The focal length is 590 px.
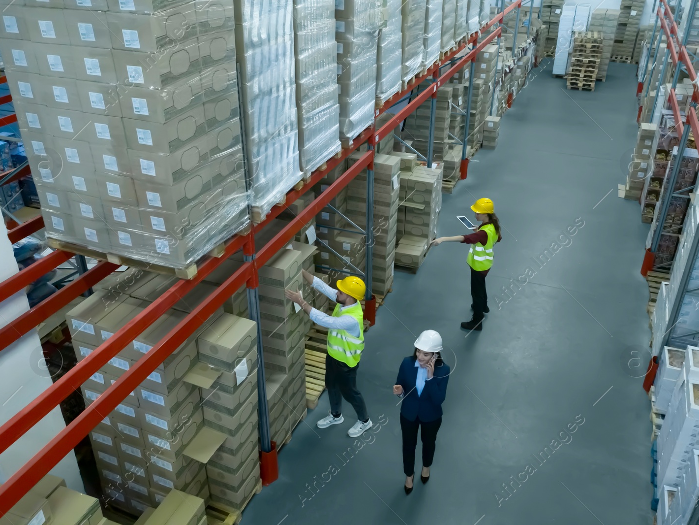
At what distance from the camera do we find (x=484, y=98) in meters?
12.9

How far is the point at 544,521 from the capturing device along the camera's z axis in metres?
5.23

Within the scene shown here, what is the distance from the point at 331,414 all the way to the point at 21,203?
5987 mm

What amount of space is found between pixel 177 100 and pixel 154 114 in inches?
6.6

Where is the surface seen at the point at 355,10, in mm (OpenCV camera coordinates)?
(59, -2369, 5541)

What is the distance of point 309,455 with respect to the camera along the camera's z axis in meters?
5.87

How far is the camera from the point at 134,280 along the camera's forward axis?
471cm

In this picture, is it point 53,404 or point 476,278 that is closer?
point 53,404

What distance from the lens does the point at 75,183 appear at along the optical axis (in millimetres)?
3812

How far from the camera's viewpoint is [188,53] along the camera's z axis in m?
3.41

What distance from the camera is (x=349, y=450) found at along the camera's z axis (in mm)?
5903

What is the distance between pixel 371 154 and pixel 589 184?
264 inches

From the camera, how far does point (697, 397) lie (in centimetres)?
499

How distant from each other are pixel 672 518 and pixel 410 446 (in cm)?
217

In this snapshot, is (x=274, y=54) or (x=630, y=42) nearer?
(x=274, y=54)

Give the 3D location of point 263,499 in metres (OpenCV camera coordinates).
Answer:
(-0.79, 2.19, 5.43)

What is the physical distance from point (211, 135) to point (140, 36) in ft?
2.61

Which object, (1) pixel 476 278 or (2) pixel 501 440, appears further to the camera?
(1) pixel 476 278

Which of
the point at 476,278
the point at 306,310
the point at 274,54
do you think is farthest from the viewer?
the point at 476,278

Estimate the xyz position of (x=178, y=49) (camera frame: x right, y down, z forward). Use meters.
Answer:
(-0.97, -1.20, 3.32)

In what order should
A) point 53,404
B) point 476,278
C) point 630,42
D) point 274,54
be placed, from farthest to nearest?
point 630,42 > point 476,278 > point 274,54 > point 53,404

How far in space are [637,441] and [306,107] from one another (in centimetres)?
469

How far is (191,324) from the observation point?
13.3 feet
